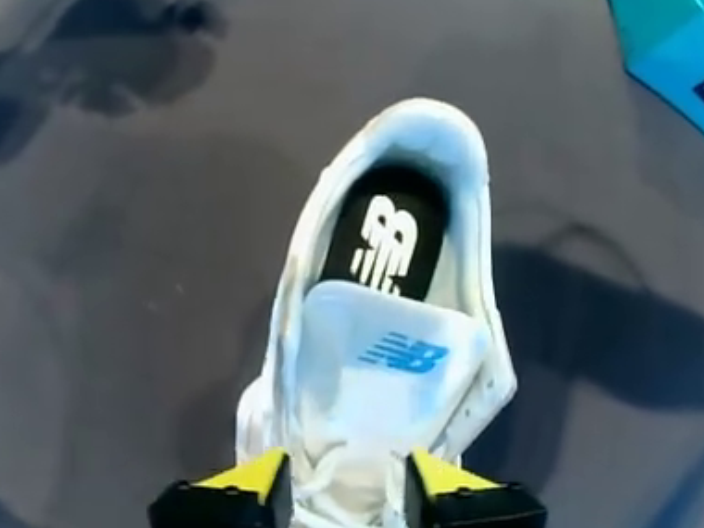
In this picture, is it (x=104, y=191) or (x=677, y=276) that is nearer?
(x=104, y=191)

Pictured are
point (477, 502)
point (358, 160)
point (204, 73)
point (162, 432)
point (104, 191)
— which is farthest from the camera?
point (204, 73)

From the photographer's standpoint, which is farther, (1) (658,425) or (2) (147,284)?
(1) (658,425)

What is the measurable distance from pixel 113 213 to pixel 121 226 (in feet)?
0.041

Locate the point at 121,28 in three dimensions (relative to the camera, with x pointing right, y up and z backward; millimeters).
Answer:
(-208, 225, -266)

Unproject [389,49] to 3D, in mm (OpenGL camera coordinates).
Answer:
(31, 177, -285)

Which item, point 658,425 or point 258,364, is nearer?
point 258,364

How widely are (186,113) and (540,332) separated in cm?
30.5

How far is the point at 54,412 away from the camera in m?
0.208

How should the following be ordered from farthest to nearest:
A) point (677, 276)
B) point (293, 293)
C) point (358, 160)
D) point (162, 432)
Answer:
point (677, 276), point (162, 432), point (358, 160), point (293, 293)

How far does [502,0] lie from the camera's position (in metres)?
0.316

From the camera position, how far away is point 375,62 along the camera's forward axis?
0.281 m

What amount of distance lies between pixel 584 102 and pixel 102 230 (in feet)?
1.385

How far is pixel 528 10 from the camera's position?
31.9 cm

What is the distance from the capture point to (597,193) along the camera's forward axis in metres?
0.286

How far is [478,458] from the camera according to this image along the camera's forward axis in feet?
0.780

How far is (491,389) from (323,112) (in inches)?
8.59

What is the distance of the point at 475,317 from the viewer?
157 millimetres

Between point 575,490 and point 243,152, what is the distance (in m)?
0.365

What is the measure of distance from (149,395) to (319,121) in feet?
0.724

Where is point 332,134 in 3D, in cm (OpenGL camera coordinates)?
(-1.3, 9.2, -26.5)

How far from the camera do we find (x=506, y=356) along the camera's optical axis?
13.9 centimetres

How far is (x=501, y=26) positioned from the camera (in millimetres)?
307
